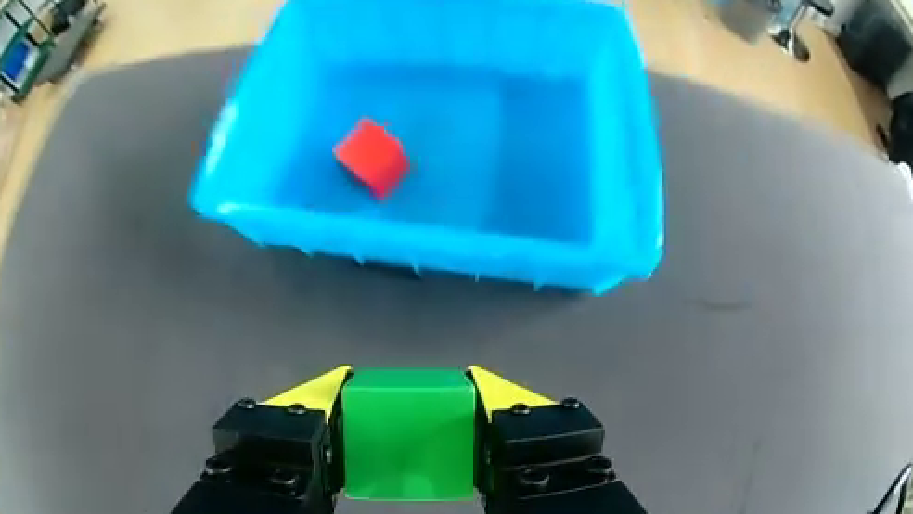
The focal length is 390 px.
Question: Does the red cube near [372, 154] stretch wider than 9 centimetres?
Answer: no

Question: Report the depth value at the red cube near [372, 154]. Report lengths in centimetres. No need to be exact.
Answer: roughly 22 centimetres

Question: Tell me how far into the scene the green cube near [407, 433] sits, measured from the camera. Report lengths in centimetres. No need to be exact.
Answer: roughly 9 centimetres

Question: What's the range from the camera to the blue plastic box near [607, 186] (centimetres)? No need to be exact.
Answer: roughly 21 centimetres

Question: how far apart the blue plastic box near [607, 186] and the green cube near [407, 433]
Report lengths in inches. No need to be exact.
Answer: roughly 7 inches

